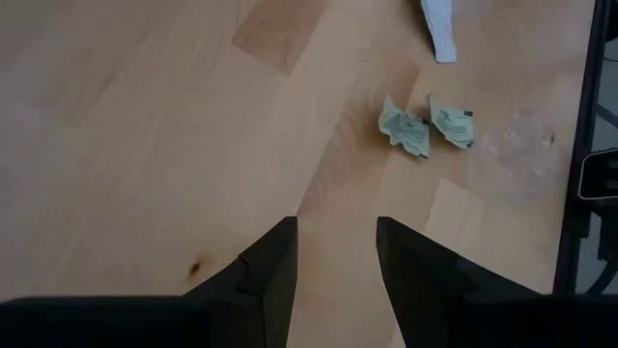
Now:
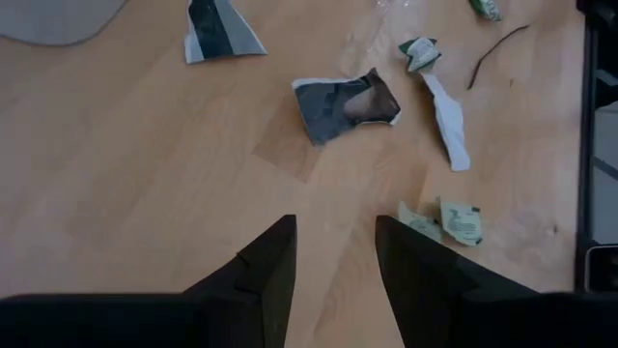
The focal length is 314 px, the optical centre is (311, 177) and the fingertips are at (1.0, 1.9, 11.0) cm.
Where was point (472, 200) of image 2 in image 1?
[464, 102]
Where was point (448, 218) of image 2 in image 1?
[438, 117]
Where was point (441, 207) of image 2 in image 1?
[431, 107]
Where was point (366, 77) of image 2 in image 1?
out of view
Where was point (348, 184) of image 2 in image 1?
[333, 79]
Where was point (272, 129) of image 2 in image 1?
[253, 18]
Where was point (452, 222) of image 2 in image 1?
[442, 122]
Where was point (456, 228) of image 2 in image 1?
[446, 128]
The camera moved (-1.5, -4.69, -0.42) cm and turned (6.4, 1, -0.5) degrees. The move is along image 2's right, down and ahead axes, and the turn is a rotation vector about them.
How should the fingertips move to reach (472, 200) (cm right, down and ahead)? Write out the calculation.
In image 1: (464, 102)
Lens distortion: small
With the camera's turn undone = (464, 102) rotated by (-6.4, -1, 0.5) degrees = (455, 140)
Disparity in y = 140 - 200 = -60 px
Pixels from centre = 140 - 177 = -37 px
Depth = (focal length * move down - pixels from centre * move ahead) / disparity = (314 * (-4.69) - (-37) * (-0.42)) / (-60) = (-1472.66 - 15.54) / (-60) = -1488.2 / (-60) = 24.8 cm
Right of the camera ≈ 12.9 cm
Down from the camera ≈ 1.9 cm
Offset = (right, down, depth) - fingertips = (12.9, 1.9, 24.8) - (1.0, 1.9, 11.0) = (11.9, 0.0, 13.8) cm
Between the fingers? no
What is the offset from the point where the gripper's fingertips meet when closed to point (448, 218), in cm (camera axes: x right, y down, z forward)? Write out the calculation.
In image 1: (438, 117)
Lens distortion: small
With the camera's turn undone = (438, 117) rotated by (-6.4, -1, 0.5) degrees = (430, 154)
Disparity in y = 154 - 218 = -64 px
Pixels from centre = 154 - 177 = -23 px
Depth = (focal length * move down - pixels from centre * move ahead) / disparity = (314 * (-4.69) - (-23) * (-0.42)) / (-64) = (-1472.66 - 9.66) / (-64) = -1482.32 / (-64) = 23.2 cm
Right of the camera = (x - centre x) * depth / focal length = (448 - 311) * 23.2 / 314 = 10.1 cm
Down from the camera = (y - centre y) * depth / focal length = (218 - 177) * 23.2 / 314 = 3.0 cm
Offset = (right, down, depth) - fingertips = (10.1, 3.0, 23.2) - (1.0, 1.9, 11.0) = (9.1, 1.1, 12.2) cm
Between the fingers? no
